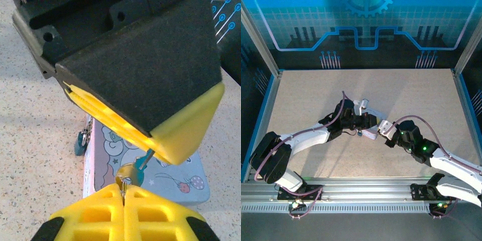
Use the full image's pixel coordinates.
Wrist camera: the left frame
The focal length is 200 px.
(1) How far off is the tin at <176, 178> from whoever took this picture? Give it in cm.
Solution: 20.7 cm
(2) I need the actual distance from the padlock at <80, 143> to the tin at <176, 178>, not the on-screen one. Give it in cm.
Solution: 12.0 cm
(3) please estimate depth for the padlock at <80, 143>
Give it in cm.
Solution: 24.8 cm
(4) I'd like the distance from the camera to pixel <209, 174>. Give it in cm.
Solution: 32.3 cm
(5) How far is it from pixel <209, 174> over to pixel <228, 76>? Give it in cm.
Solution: 33.8 cm
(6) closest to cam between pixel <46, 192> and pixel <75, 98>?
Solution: pixel <75, 98>
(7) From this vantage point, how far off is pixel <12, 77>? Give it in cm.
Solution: 30.6 cm
